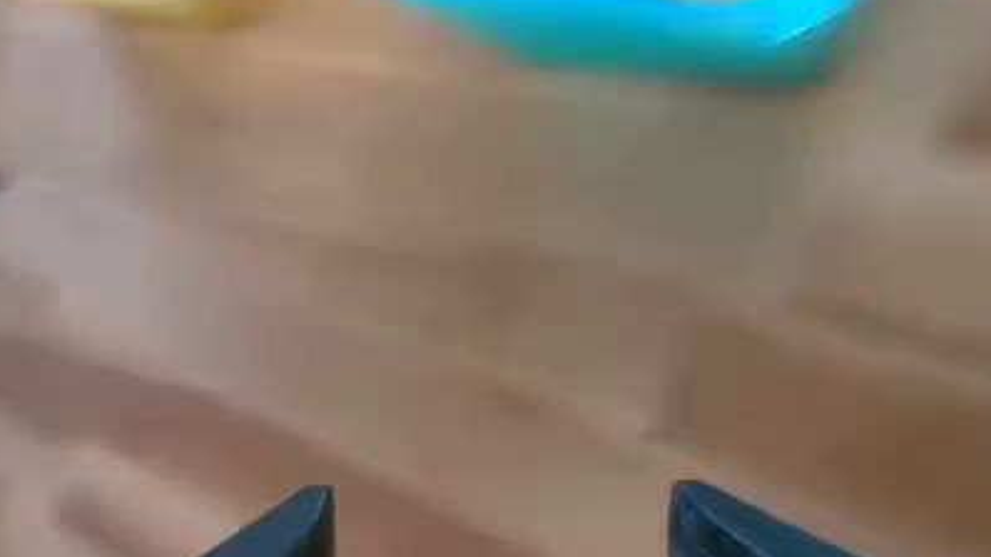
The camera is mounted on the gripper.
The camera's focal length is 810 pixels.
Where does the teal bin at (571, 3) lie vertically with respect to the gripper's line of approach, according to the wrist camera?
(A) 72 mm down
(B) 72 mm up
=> B
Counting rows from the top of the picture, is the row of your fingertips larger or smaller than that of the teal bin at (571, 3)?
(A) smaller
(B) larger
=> B
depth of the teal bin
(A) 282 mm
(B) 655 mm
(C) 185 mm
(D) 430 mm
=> C
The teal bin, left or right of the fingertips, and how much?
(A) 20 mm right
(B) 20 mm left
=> A
